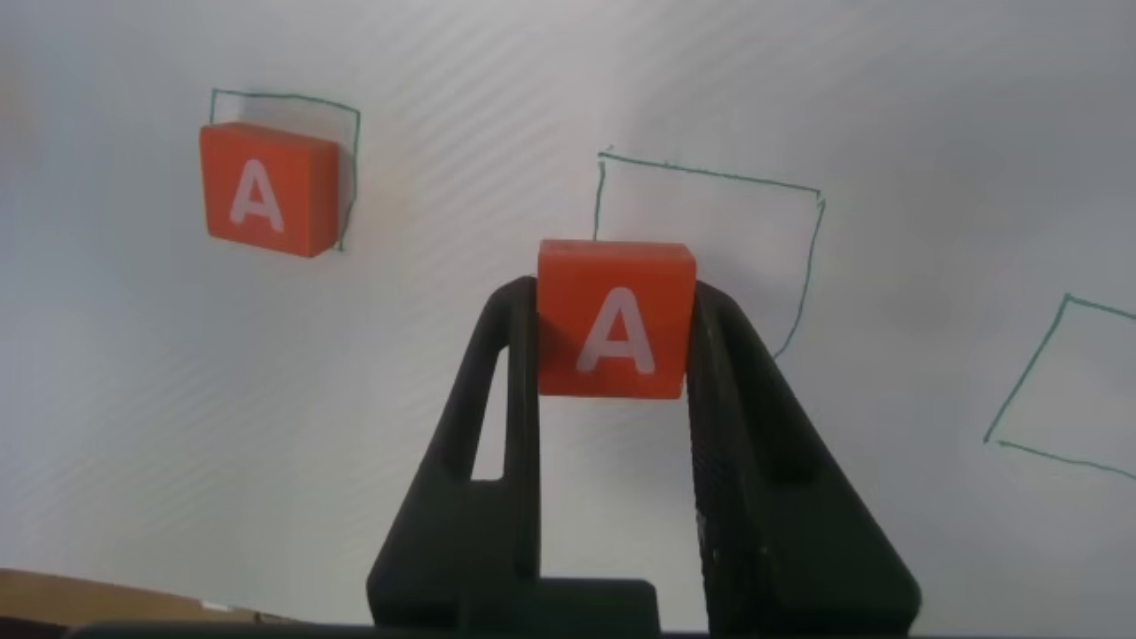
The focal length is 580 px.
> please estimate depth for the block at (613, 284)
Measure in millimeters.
110
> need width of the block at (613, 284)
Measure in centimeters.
2.9
